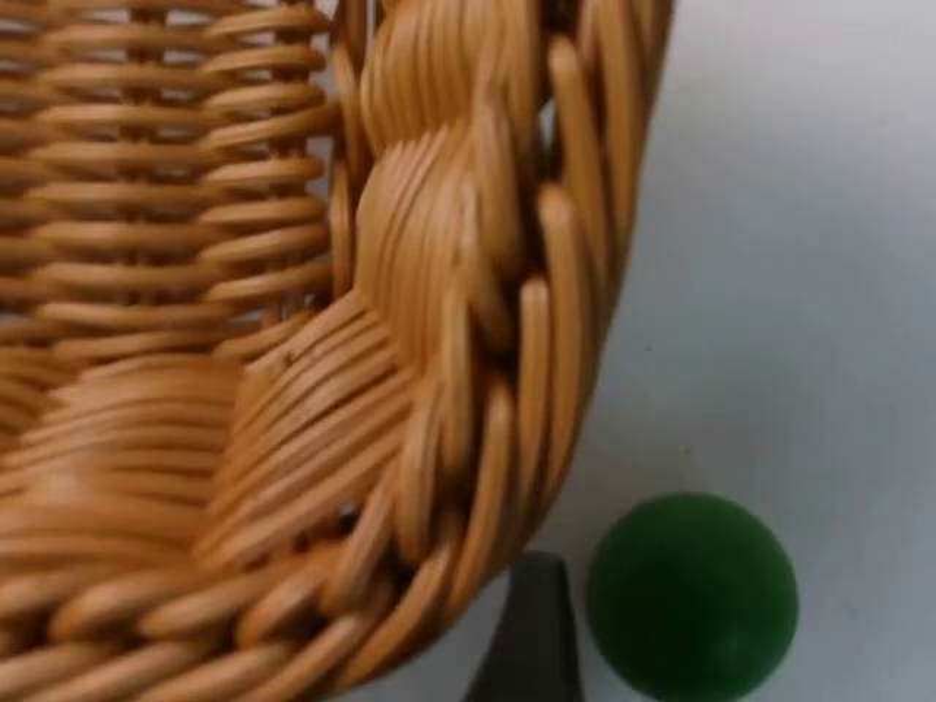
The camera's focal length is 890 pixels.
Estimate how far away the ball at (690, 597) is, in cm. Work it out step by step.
Real size ≈ 4.3 cm
Opposite edges: (585, 597), (797, 597)
Size in the image = 797 - 585 = 212 px
Distance from the camera = focal length · real size / size in the image = 890 · 4.3 / 212 = 18.1 cm
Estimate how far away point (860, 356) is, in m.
0.214
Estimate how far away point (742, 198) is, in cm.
21.7
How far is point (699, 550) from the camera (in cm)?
18.0
